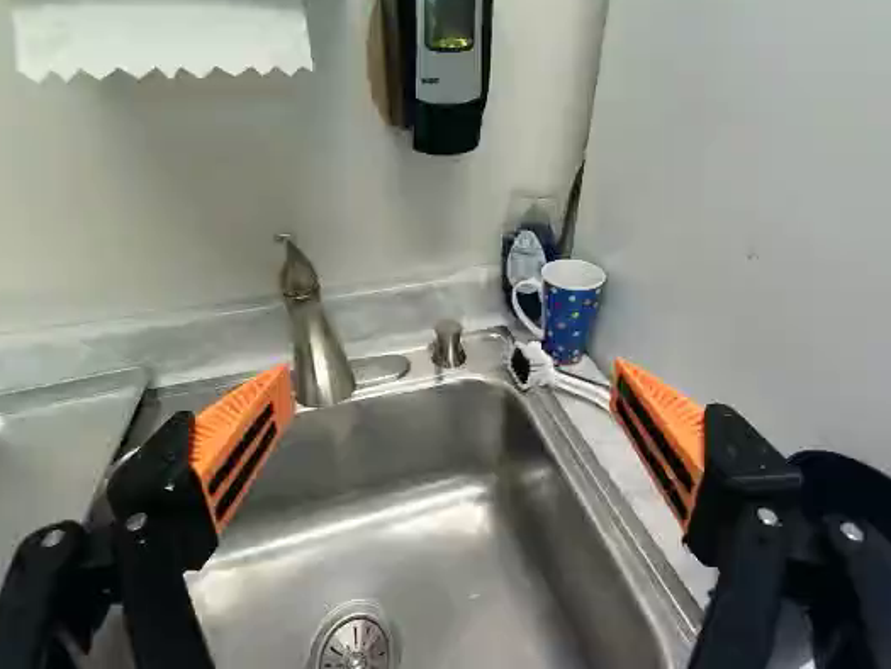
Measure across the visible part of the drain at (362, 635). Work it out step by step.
True size ~ 9.2 cm
Endpoints: (318, 635), (391, 635)
Size in pixels = 391 - 318 = 73 px
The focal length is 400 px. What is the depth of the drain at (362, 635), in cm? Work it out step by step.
Depth = focal length * true size / size in pixels = 400 * 9.2 / 73 = 50.4 cm
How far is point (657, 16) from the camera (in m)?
0.426
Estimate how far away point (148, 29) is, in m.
0.283
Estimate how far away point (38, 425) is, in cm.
51.7
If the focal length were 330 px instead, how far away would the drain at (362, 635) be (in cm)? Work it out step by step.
Depth = focal length * true size / size in pixels = 330 * 9.2 / 73 = 41.6 cm
